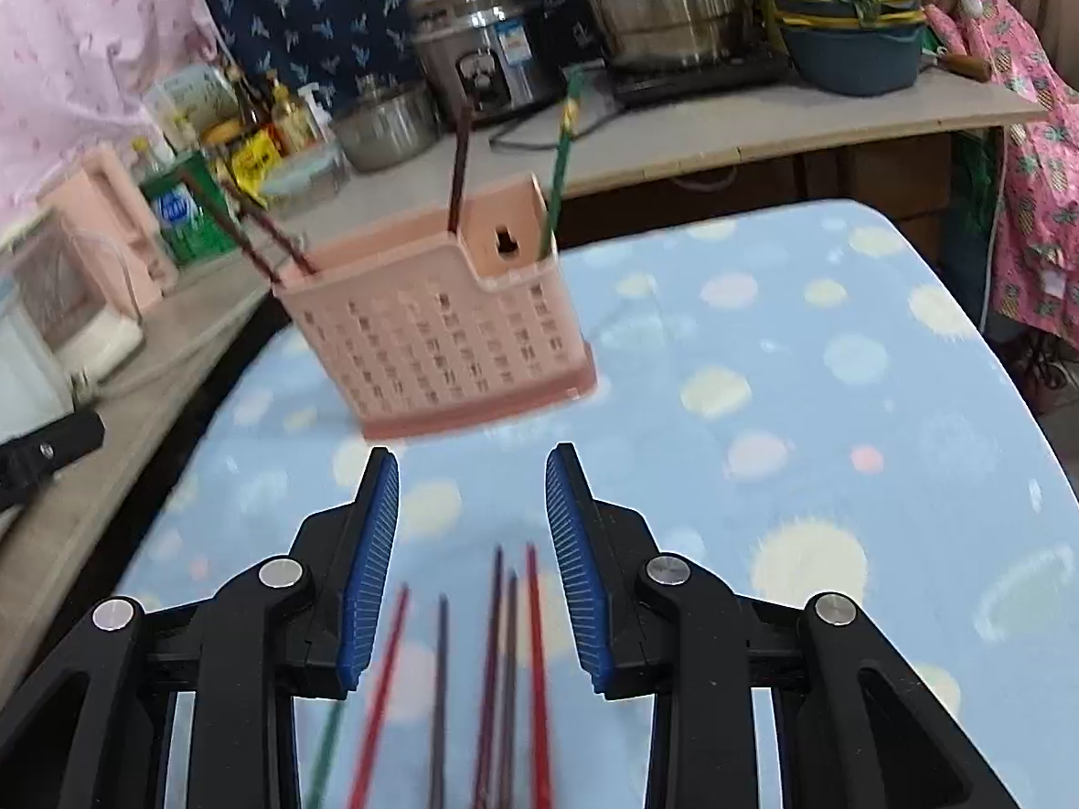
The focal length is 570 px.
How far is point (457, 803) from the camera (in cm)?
19.1
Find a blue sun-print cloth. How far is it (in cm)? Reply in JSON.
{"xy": [805, 419], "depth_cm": 29.5}
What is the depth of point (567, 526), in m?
0.099
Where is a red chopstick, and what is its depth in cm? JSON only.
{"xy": [399, 621], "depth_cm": 29.1}
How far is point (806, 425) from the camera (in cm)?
29.1
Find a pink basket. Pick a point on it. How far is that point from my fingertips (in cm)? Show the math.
Where the fingertips would meet: pixel (475, 481), depth ≈ 12.9 cm
Pink basket: pixel (439, 332), depth ≈ 36.5 cm
Forward = object depth − fingertip depth = 36.5 − 12.9 = 23.6 cm
Right of the fingertips ≈ -2.1 cm
Down from the fingertips ≈ -3.2 cm
Distance = √(forward² + right² + down²) = √(23.6² + (-2.1)² + (-3.2)²) = 23.9 cm
